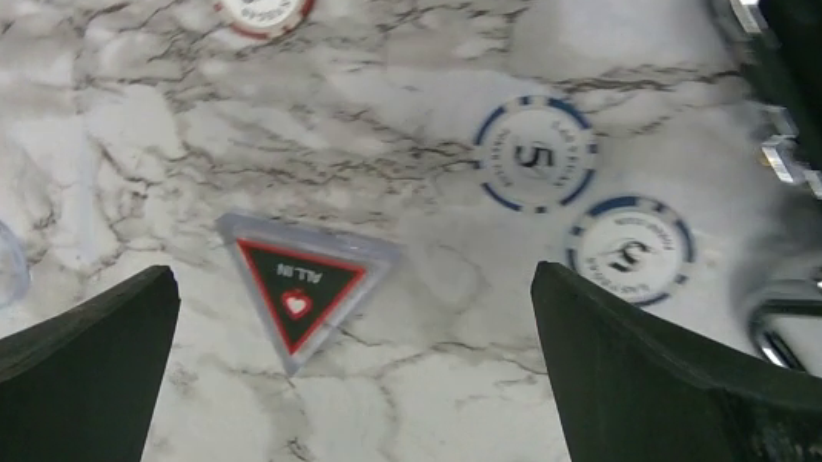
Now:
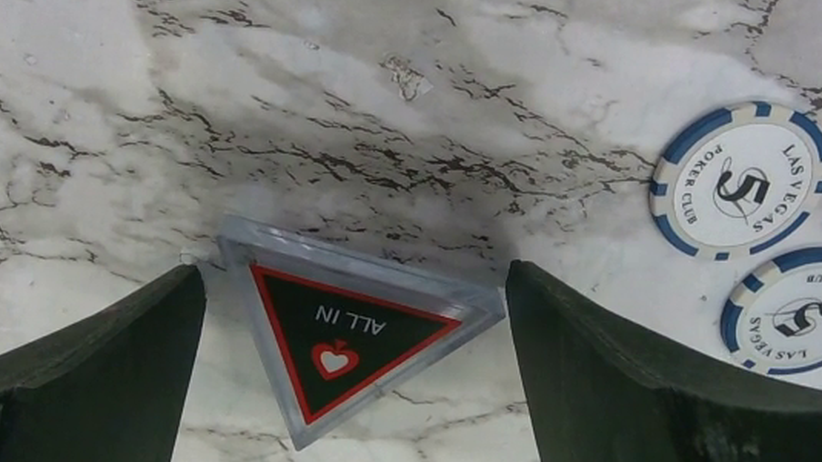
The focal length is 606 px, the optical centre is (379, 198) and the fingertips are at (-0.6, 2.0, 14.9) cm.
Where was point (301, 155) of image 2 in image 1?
[260, 171]
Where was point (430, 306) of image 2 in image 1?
[346, 259]
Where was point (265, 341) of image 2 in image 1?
[255, 296]
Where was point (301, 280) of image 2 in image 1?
[265, 246]
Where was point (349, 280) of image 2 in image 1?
[293, 244]
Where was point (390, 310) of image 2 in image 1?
[321, 263]
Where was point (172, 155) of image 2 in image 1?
[194, 179]
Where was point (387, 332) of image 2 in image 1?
[324, 280]
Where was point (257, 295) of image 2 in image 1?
[245, 262]
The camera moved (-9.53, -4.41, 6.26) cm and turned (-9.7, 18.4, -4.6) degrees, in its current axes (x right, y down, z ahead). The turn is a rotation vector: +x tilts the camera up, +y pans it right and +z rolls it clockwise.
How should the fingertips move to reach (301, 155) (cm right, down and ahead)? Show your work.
Match in image 1: (260, 171)
Lens distortion: small
Corrected for the turn = (260, 171) rotated by (9.7, -18.4, 4.6) degrees = (37, 35)
Parallax in x = 37 - 301 = -264 px
Pixels from centre = 37 - 379 = -342 px
Depth = (focal length * move right - pixels from centre * move ahead) / parallax = (606 * (-9.53) - (-342) * 6.26) / (-264) = (-5775.18 - (-2140.92)) / (-264) = -3634.26 / (-264) = 13.8 cm
Right of the camera = (x - centre x) * depth / focal length = (301 - 379) * 13.8 / 606 = -1.8 cm
Down from the camera = (y - centre y) * depth / focal length = (155 - 198) * 13.8 / 606 = -1.0 cm
Offset = (right, down, depth) - fingertips = (-1.8, -1.0, 13.8) - (-0.6, 2.0, 14.9) = (-1.2, -3.0, -1.1) cm
Between the fingers? no
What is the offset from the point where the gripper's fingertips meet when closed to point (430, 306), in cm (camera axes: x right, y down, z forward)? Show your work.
Match in image 1: (346, 259)
Lens distortion: small
Corrected for the turn = (346, 259) rotated by (9.7, -18.4, 4.6) degrees = (139, 145)
Parallax in x = 139 - 430 = -291 px
Pixels from centre = 139 - 379 = -240 px
Depth = (focal length * move right - pixels from centre * move ahead) / parallax = (606 * (-9.53) - (-240) * 6.26) / (-291) = (-5775.18 - (-1502.4)) / (-291) = -4272.78 / (-291) = 14.7 cm
Right of the camera = (x - centre x) * depth / focal length = (430 - 379) * 14.7 / 606 = 1.2 cm
Down from the camera = (y - centre y) * depth / focal length = (306 - 198) * 14.7 / 606 = 2.6 cm
Offset = (right, down, depth) - fingertips = (1.2, 2.6, 14.7) - (-0.6, 2.0, 14.9) = (1.8, 0.6, -0.2) cm
Between the fingers? yes
